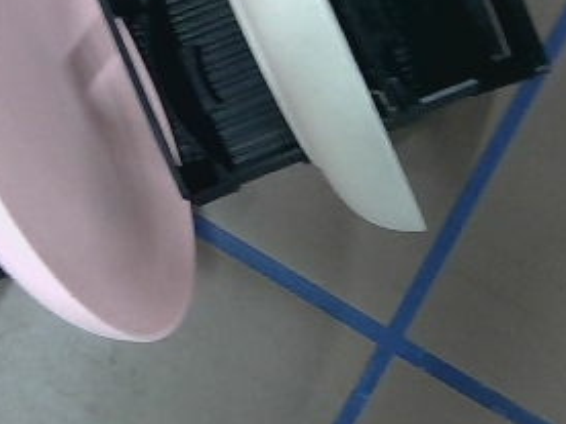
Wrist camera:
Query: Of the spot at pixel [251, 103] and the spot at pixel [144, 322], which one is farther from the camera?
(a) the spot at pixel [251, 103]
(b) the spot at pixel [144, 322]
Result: (a) the spot at pixel [251, 103]
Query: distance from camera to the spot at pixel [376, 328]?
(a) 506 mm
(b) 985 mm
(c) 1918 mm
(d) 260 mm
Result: (a) 506 mm
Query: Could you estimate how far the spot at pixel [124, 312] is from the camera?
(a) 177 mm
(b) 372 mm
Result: (b) 372 mm
